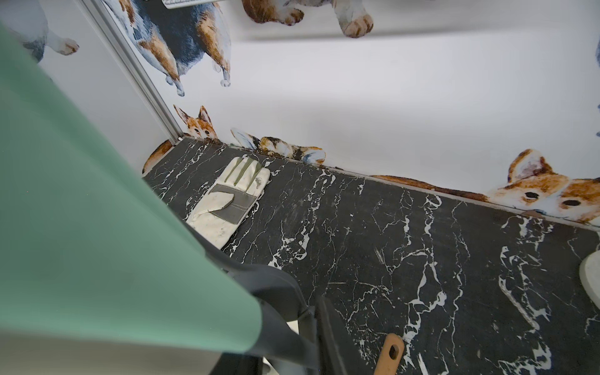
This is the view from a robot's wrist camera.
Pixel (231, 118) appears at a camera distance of 565 millimetres.
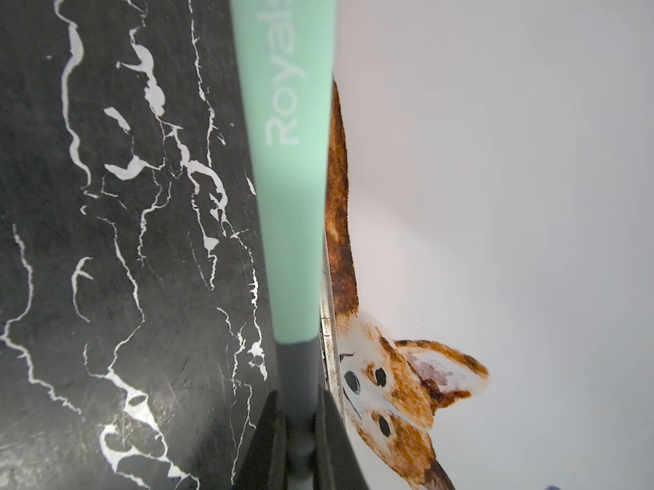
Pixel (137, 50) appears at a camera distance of 118 millimetres.
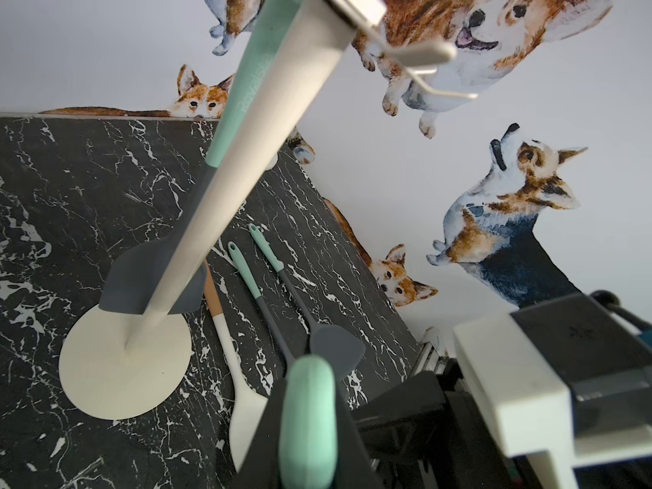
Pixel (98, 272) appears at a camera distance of 337 millimetres.
